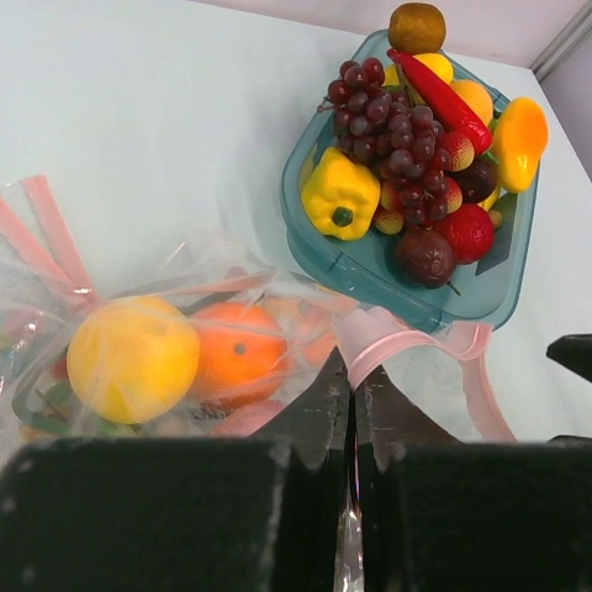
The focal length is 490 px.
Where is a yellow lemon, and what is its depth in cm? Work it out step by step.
Position in the image: (132, 358)
Edges: (87, 404), (180, 312)
Apparent span = sqrt((180 - 87)**2 + (404 - 312)**2) = 131 px
Physical span ~ 7.1 cm
Distance from the camera = focal length * physical span / apparent span = 490 * 7.1 / 131 = 26.6 cm
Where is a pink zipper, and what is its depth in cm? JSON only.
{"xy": [391, 339], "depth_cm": 12.6}
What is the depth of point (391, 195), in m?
0.475
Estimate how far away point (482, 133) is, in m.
0.502
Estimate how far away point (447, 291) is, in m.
0.520
